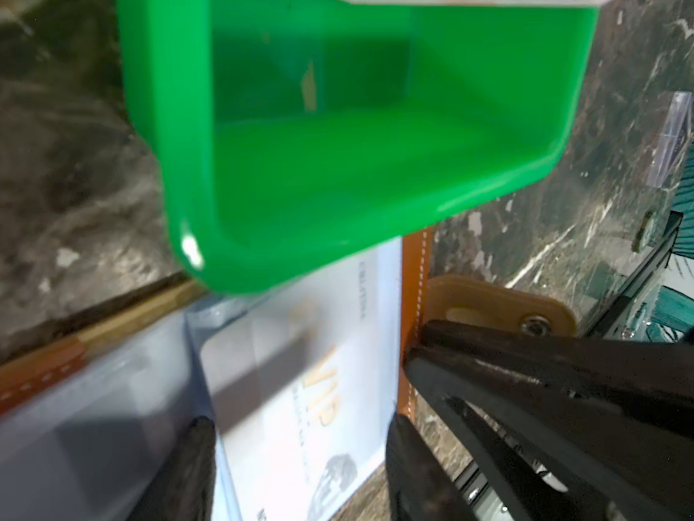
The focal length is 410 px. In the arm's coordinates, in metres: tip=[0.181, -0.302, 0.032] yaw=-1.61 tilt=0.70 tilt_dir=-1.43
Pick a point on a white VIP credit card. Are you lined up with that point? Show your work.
White VIP credit card: pixel (293, 388)
Going straight down, the gripper lands at: (265, 411)
Offset right in the image ≈ 0.009 m
Offset up in the image ≈ 0.001 m
Image right, in the arm's axes = (cos(yaw), sin(yaw)) = (cos(-1.61), sin(-1.61)) = (-0.039, -0.999)
Image up, in the arm's axes = (-sin(yaw), cos(yaw)) = (0.999, -0.039)
Move = offset right · image right + offset up · image up = 0.009 · (-0.039, -0.999) + 0.001 · (0.999, -0.039) = (0.001, -0.009) m
Target = tip + move = (0.181, -0.302) + (0.001, -0.009) = (0.182, -0.311) m
Distance to move = √(0.001² + (-0.009)²) = 0.009 m
Lined up (within 0.02 m)? 0.009 < 0.02, so yes
